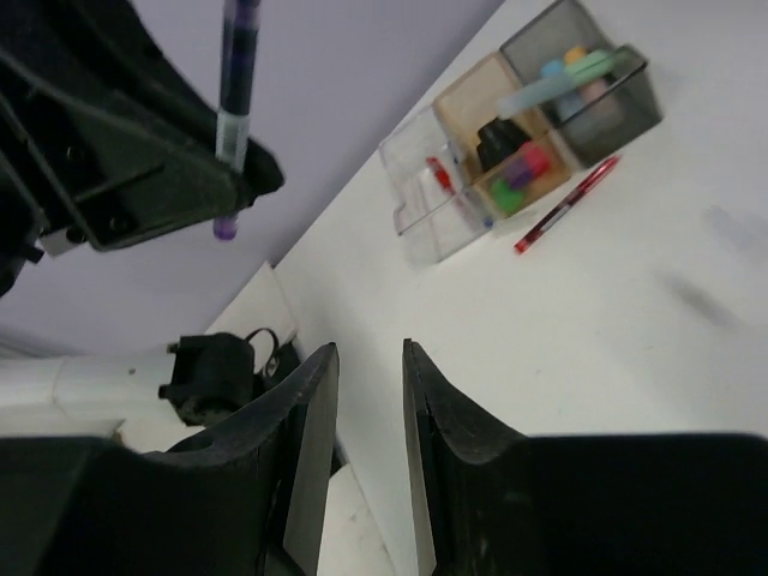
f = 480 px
**Question:** Would lining up on the red pen at pixel x=609, y=165 mean heading right? Answer in JSON.
**Answer:** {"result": true}

**Question:** Tell me how far into the scene the red pen at pixel x=609, y=165 sits, measured from the camera. Answer in centimetres. Answer in JSON.
**Answer:** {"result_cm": 40.6}

